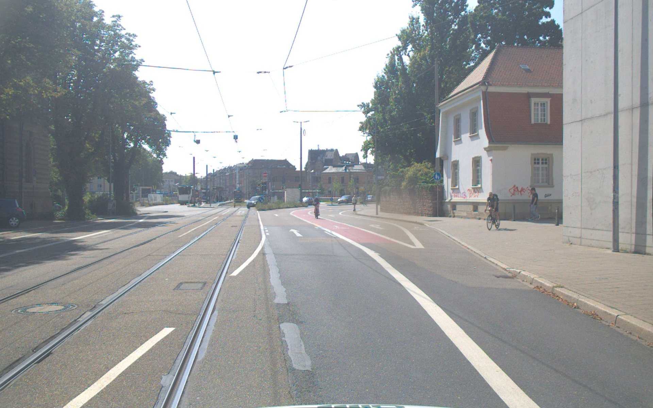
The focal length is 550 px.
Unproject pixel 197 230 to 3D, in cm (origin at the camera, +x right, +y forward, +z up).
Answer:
(-579, 2366, -121)

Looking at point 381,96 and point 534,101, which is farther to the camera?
point 381,96

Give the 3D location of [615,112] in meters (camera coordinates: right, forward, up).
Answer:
(7.96, 15.39, 2.35)

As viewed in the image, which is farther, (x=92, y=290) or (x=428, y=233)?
(x=428, y=233)

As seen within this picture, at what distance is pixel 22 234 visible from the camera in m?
21.8

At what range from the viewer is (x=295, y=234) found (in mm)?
21477

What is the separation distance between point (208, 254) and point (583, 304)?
8.90 m

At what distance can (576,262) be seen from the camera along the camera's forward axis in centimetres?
1315

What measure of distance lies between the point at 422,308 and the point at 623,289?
12.8ft

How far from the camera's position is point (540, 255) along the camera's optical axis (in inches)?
595

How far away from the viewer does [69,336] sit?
19.7ft

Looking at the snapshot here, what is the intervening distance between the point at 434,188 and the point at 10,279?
3469cm

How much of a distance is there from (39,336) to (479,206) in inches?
1248

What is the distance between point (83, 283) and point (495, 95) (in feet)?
95.5

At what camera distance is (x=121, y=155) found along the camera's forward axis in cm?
4884

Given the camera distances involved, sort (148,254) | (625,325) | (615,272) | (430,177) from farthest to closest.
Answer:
(430,177)
(148,254)
(615,272)
(625,325)

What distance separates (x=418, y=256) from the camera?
14.9 meters

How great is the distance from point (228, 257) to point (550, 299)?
7604mm

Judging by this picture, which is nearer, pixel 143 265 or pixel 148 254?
pixel 143 265

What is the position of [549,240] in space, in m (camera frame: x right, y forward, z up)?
(7.28, 18.40, -1.26)

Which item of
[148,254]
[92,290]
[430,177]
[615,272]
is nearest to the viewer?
[92,290]

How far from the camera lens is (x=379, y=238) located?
68.3 feet

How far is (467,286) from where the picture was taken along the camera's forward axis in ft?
33.6
